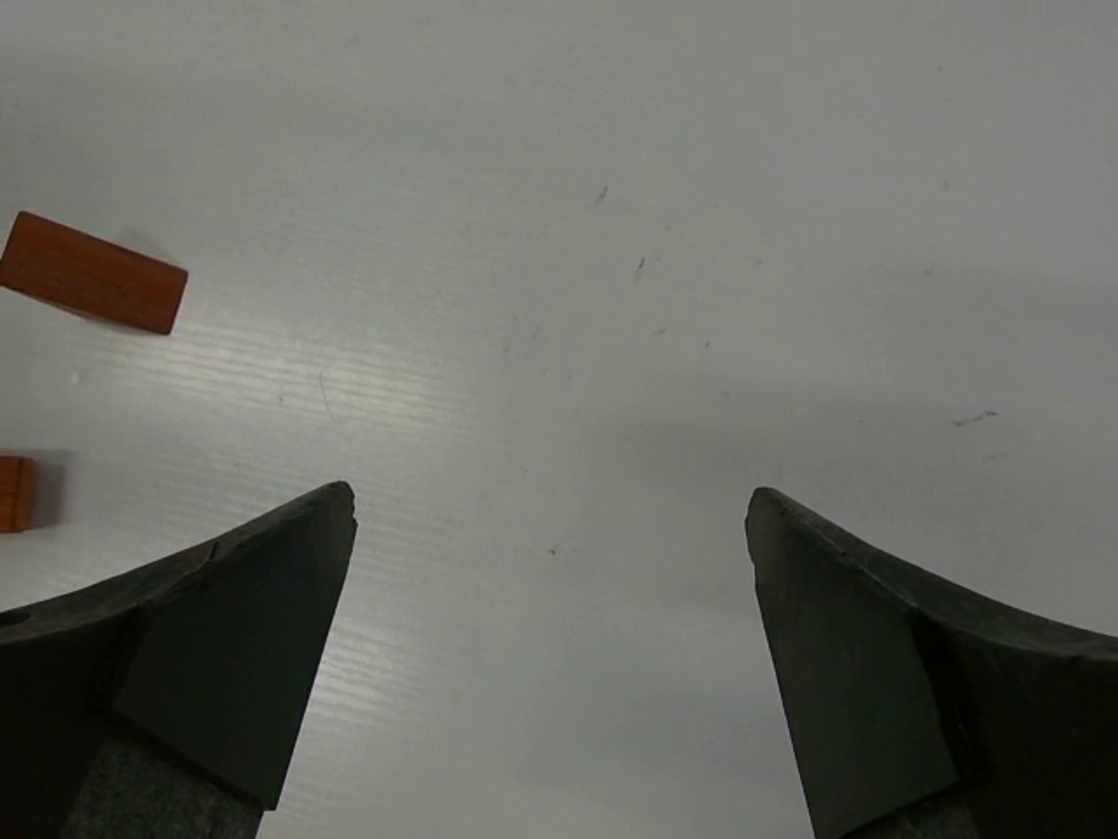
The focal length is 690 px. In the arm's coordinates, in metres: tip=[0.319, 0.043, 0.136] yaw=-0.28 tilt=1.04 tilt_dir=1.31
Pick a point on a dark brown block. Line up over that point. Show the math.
Dark brown block: at (53, 263)
Spot straight below the gripper: (572, 513)
Error right in the image ≈ -0.198 m
Error up in the image ≈ 0.092 m
Image right, in the arm's axes = (cos(yaw), sin(yaw)) = (cos(-0.28), sin(-0.28)) = (0.961, -0.276)
Image up, in the arm's axes = (-sin(yaw), cos(yaw)) = (0.276, 0.961)
Move = error right × image right + error up × image up = -0.198 × (0.961, -0.276) + 0.092 × (0.276, 0.961) = (-0.165, 0.143) m
Goal = tip + move = (0.319, 0.043) + (-0.165, 0.143) = (0.154, 0.186) m
Length of the move = √((-0.165)² + 0.143²) = 0.218 m
Lined up before the move (within 0.02 m)? 0.218 ≥ 0.02, so no
